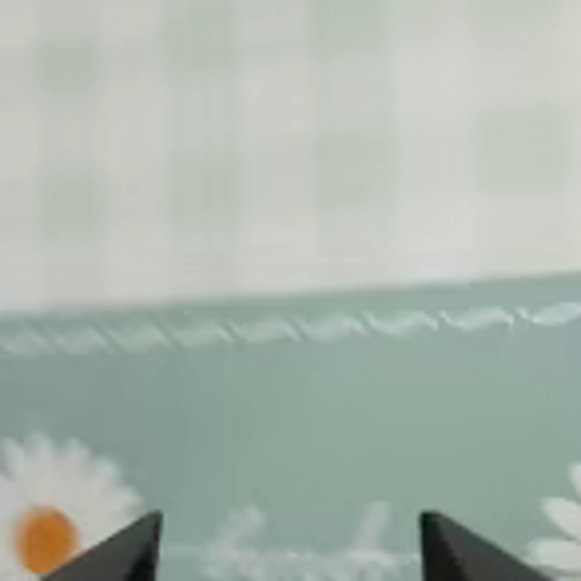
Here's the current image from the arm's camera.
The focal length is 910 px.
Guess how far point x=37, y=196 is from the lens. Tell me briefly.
Depth: 50 cm.
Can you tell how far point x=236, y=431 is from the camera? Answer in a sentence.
It's roughly 46 cm from the lens.
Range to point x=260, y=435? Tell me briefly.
45 cm from the camera.
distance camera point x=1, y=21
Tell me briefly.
51 cm from the camera.
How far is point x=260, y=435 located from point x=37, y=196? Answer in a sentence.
It comes to 18 cm.
